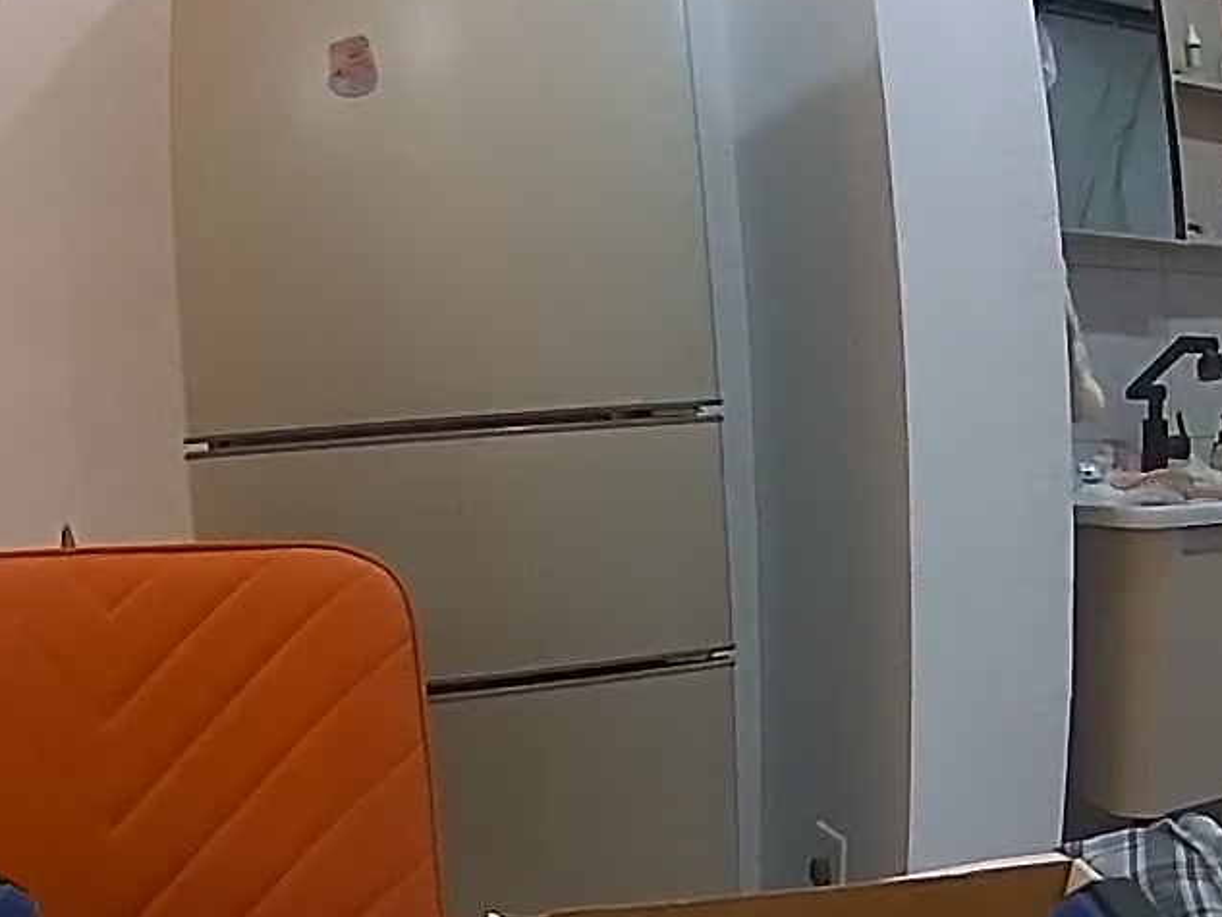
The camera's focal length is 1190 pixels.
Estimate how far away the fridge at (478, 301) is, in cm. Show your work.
True size ≈ 50.7 cm
Edge pixels: (181, 320), (709, 287)
Size in the image = √((709 − 181)² + (320 − 287)²) = 529 px
Distance from the camera = focal length × true size / size in the image = 1190 × 50.7 / 529 = 114.1 cm
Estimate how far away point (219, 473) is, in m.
1.062
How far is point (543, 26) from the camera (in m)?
1.091
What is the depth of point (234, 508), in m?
1.067
